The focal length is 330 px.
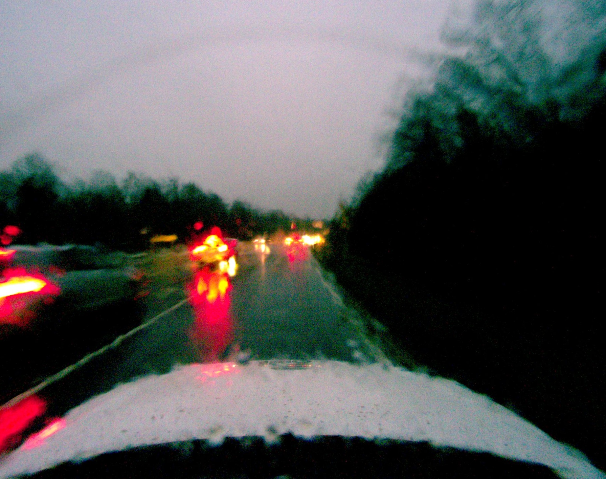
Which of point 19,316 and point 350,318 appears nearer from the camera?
point 19,316

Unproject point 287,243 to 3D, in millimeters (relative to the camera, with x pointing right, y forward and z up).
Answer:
(-2132, 41762, -534)

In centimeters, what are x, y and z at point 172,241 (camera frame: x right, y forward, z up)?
(-1313, 3207, -24)

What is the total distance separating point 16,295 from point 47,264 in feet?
2.38

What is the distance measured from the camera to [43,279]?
14.9 feet

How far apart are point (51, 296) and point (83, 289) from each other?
2.46 ft

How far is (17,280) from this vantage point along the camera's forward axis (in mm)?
4143

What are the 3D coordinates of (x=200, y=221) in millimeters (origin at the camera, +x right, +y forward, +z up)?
(-18754, 58445, 3211)

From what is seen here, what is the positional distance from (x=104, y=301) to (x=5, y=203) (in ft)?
185

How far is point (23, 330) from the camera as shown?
4138mm

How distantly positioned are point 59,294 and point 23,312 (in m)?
0.66

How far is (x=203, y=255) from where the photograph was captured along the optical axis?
17.5 meters

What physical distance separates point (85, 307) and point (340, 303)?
16.7 feet

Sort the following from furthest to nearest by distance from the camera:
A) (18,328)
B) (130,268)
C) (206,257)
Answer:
(206,257), (130,268), (18,328)

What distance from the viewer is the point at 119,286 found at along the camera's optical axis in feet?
21.7

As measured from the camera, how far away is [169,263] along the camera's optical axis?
3210 centimetres

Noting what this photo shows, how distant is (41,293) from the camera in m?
4.41

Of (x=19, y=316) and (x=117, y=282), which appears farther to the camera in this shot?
(x=117, y=282)

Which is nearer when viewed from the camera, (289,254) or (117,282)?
(117,282)

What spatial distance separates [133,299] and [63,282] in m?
2.45

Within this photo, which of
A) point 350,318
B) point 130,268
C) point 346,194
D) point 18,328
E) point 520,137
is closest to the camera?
point 18,328

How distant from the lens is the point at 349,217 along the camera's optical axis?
60.7 ft

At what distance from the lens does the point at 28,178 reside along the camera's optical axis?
1715 inches
